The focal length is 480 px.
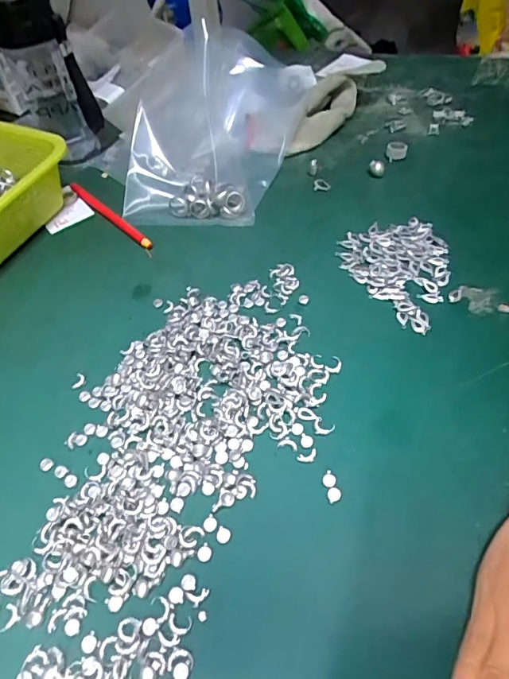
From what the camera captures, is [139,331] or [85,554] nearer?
[85,554]

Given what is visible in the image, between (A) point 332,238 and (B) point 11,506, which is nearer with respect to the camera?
(B) point 11,506

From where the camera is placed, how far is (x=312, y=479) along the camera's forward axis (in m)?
0.337

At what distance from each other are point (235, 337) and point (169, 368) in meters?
0.062

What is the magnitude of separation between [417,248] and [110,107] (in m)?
0.490

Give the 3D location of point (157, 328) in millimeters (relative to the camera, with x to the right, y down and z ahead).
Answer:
(-87, -10, 435)

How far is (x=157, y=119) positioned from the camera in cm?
57.6

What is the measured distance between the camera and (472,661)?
0.258 metres

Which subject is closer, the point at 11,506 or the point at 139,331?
the point at 11,506

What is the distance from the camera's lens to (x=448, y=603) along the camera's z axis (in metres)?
0.286

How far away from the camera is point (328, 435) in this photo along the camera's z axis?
35.5 cm

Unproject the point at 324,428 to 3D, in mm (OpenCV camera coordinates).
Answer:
(51, 66, 358)

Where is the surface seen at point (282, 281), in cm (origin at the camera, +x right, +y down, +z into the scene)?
(2.6, -5.4, 45.5)

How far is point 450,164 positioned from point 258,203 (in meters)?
0.230

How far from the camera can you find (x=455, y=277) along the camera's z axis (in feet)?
1.436

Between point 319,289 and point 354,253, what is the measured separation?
0.059 metres

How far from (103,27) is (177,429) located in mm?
775

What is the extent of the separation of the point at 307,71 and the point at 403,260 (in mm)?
452

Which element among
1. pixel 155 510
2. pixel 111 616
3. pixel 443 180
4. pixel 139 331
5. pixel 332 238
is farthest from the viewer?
pixel 443 180

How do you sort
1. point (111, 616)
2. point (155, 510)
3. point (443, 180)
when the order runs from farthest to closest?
point (443, 180)
point (155, 510)
point (111, 616)

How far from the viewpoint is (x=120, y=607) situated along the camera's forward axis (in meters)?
0.297

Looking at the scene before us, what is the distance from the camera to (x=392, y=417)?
35.7 centimetres

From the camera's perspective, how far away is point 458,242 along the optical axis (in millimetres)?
465
